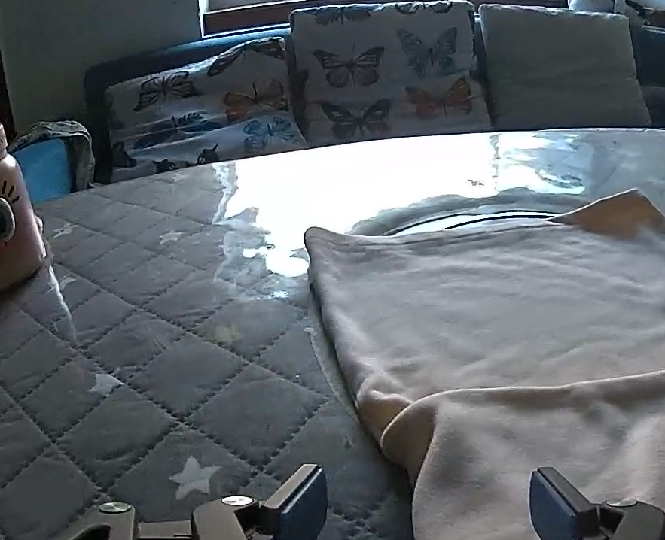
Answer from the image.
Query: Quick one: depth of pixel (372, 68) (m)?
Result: about 1.74 m
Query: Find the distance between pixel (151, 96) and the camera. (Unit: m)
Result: about 1.70 m
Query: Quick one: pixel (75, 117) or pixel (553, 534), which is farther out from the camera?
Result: pixel (75, 117)
